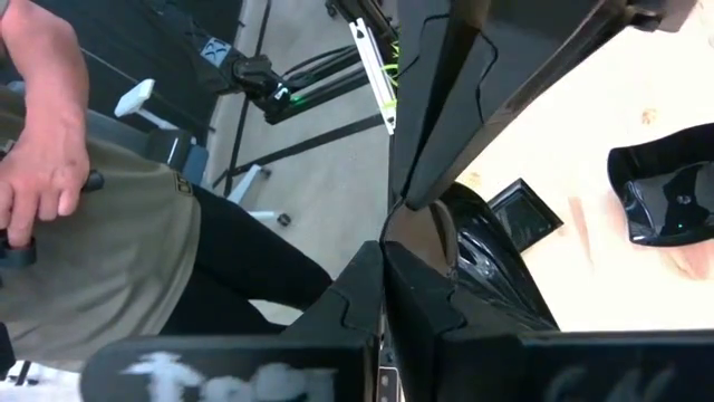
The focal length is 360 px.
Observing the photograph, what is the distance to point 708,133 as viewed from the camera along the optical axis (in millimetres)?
267

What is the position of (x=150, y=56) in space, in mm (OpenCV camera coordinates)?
(-1338, -929, 2349)

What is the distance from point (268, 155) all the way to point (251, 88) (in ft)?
5.31

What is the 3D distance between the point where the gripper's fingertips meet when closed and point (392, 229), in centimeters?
1.0

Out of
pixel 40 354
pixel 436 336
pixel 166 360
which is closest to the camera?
pixel 166 360

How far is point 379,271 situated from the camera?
0.08 meters

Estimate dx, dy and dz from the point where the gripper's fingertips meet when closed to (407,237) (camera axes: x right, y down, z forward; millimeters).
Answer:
(7, -6, 9)

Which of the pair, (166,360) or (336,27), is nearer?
(166,360)

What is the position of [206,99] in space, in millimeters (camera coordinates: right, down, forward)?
(-1100, -734, 2688)

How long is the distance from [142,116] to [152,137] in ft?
0.35

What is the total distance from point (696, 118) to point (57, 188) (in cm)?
68.2

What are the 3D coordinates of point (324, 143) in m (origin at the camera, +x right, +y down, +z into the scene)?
(-0.162, -0.290, 1.914)

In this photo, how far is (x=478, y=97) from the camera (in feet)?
0.28

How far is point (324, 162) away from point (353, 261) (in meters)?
1.78

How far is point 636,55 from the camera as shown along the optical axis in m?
0.35

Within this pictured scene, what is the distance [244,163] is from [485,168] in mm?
2103

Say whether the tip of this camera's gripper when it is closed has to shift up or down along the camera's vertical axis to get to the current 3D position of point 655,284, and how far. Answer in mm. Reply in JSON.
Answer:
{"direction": "down", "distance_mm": 48}

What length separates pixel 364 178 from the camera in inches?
64.83

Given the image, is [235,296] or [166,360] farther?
[235,296]

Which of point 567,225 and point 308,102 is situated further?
point 308,102

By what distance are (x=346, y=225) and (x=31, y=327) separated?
115.8 centimetres

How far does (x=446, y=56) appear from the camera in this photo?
3.58 inches

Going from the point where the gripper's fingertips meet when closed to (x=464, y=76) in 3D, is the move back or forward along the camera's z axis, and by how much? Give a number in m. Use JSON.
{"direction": "back", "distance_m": 0.022}

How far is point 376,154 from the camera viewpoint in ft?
5.45

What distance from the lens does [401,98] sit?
0.329 ft

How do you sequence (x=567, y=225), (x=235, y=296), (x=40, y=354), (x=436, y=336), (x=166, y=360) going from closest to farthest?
1. (x=166, y=360)
2. (x=436, y=336)
3. (x=567, y=225)
4. (x=40, y=354)
5. (x=235, y=296)

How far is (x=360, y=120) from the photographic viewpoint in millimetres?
1813
